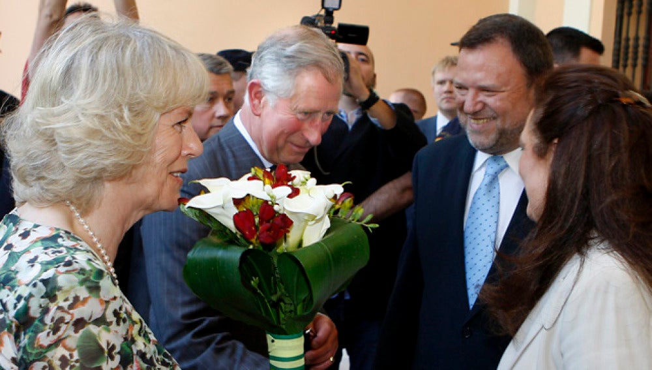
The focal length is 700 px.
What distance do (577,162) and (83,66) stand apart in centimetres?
106

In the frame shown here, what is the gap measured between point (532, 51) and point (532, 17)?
4.73 m

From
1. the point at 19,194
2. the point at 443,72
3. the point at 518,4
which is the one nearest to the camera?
the point at 19,194

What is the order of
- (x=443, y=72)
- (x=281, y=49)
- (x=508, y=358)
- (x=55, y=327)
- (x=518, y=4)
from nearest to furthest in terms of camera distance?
(x=55, y=327), (x=508, y=358), (x=281, y=49), (x=443, y=72), (x=518, y=4)

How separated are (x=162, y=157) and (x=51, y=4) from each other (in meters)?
1.42

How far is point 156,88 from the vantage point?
4.80 feet

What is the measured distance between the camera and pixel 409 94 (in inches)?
265

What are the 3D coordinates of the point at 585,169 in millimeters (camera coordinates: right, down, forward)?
(564, -34, 1531)

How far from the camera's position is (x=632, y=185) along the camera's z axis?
59.1 inches

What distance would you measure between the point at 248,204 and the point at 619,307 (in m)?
0.78

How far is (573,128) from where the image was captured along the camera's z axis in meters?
1.57

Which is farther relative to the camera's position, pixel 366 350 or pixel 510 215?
pixel 366 350

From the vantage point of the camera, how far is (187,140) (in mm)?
1611

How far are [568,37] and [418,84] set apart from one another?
3.99 meters

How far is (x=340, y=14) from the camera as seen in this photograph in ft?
24.6

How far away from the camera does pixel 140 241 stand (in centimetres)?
234

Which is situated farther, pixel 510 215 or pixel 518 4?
pixel 518 4

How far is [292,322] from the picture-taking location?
1.50m

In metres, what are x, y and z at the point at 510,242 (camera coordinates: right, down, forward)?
(0.56, 0.17, 2.13)

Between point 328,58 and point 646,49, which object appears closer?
point 328,58

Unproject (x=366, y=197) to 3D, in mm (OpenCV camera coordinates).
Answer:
(186, 57, 3264)

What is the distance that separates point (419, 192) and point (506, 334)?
67 centimetres

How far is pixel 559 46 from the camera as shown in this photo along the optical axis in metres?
3.80
